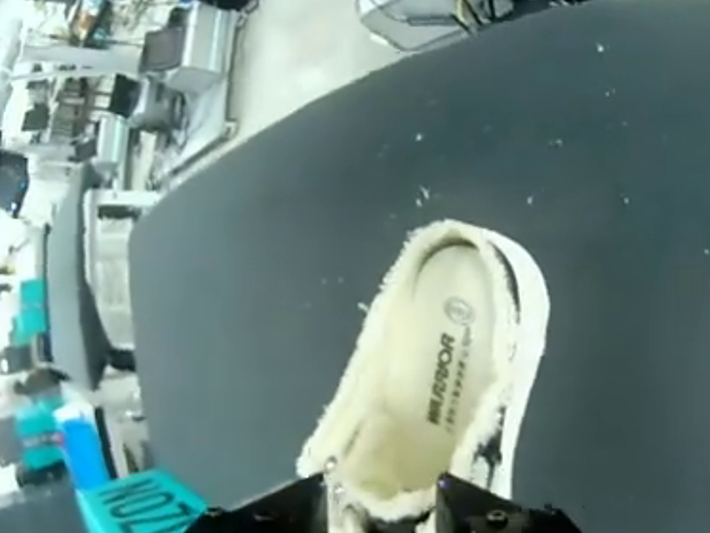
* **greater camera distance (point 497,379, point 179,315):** Point 179,315.
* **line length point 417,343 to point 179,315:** 36.0 cm.
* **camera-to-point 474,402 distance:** 18.0 cm.
